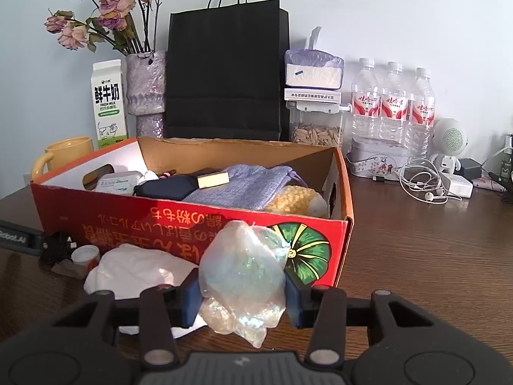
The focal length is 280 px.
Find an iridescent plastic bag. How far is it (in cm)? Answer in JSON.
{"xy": [241, 277], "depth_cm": 12.4}
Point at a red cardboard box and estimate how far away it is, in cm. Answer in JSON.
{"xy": [104, 221], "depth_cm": 23.1}
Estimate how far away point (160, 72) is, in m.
0.552
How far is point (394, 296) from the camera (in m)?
0.082
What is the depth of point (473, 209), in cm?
34.9
